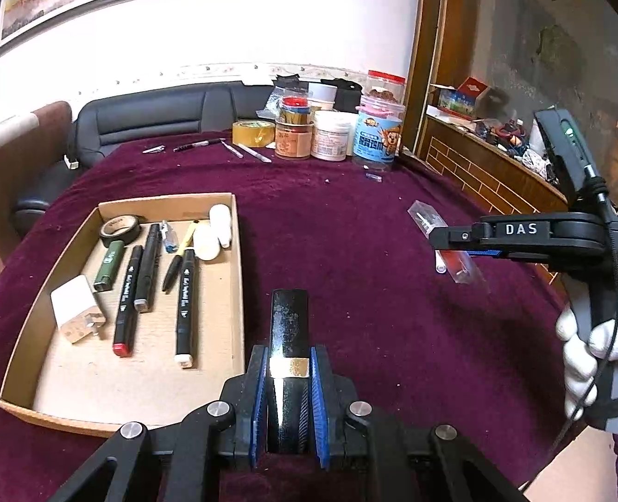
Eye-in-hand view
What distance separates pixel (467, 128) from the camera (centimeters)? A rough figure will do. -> Roughly 118 cm.
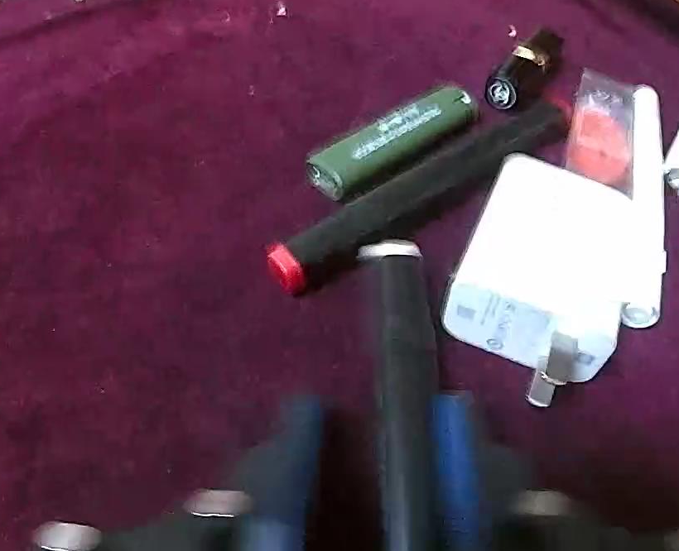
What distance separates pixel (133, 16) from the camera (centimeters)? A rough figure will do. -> Roughly 30 cm.
